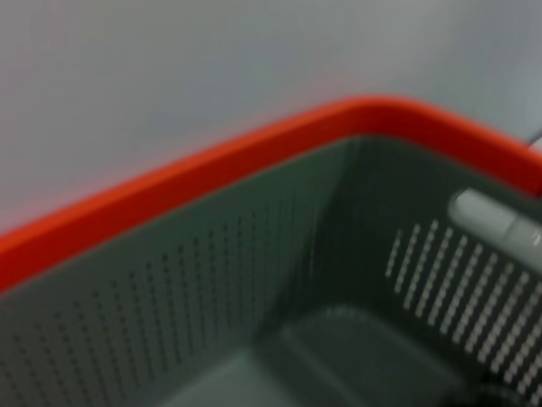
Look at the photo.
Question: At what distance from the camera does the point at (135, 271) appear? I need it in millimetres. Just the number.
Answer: 290

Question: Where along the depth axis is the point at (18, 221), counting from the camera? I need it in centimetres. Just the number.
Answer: 23.7

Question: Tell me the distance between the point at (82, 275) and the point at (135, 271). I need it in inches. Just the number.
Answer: 1.2

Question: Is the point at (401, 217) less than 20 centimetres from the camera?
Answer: No.

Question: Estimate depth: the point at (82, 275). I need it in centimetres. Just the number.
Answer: 26.7

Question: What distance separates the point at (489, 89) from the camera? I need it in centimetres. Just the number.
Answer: 49.4

